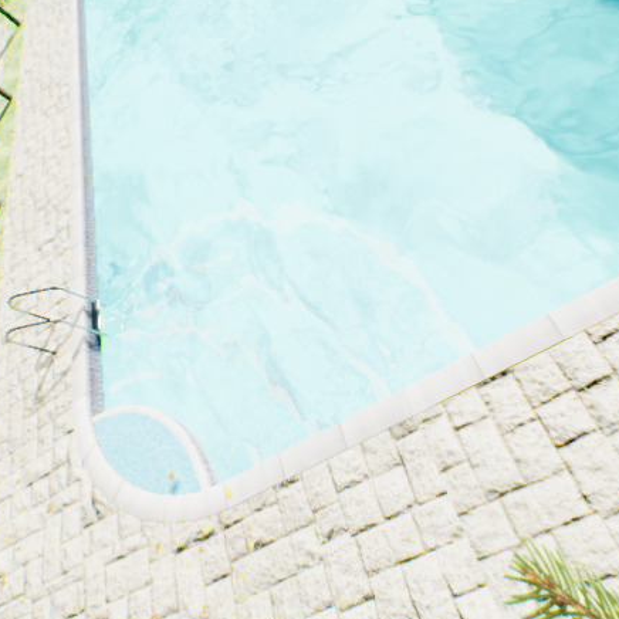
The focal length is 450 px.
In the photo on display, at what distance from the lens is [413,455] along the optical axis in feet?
15.3

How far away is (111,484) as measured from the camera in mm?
6701

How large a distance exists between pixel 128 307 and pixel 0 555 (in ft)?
14.7

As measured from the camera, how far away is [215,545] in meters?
5.55

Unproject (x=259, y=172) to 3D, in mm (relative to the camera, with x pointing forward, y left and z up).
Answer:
(11053, 1194, 3360)

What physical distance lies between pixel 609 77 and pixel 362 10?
22.7 feet

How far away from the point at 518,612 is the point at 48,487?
6.76 metres

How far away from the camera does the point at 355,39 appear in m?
11.1

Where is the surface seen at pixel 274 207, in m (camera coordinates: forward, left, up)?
(10.24, 0.75, 2.31)

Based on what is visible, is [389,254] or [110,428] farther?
[389,254]

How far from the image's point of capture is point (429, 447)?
461 cm

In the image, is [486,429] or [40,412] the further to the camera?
[40,412]

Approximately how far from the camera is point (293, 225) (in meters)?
9.71

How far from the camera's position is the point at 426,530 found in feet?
14.4

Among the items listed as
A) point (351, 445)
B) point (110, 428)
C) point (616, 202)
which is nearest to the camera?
point (351, 445)

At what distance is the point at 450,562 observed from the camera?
165 inches

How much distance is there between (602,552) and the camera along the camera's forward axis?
3.62 m

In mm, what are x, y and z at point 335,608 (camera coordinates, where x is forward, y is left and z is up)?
(4602, -278, -2922)

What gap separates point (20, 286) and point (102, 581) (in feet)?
21.4

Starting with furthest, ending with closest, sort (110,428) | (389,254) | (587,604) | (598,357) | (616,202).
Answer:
(389,254)
(110,428)
(616,202)
(598,357)
(587,604)

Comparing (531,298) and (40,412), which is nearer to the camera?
(531,298)

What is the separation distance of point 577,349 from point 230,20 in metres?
15.8

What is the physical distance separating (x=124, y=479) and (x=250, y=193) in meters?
6.77
